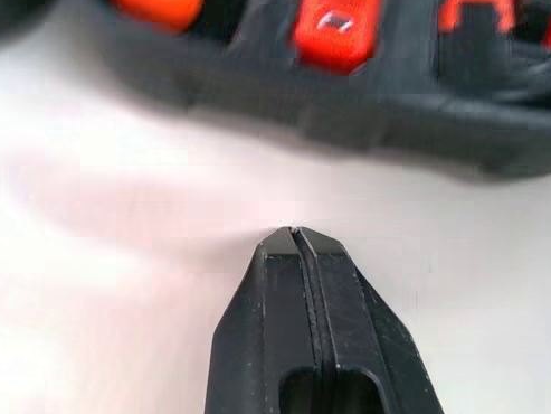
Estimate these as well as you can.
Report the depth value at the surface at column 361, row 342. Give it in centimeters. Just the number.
6.2
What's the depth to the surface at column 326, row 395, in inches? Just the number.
2.4
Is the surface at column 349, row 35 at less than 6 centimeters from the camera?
nope
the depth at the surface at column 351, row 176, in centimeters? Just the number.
11.1
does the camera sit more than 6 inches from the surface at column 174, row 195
nope
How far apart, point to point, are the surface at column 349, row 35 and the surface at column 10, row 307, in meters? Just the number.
0.095
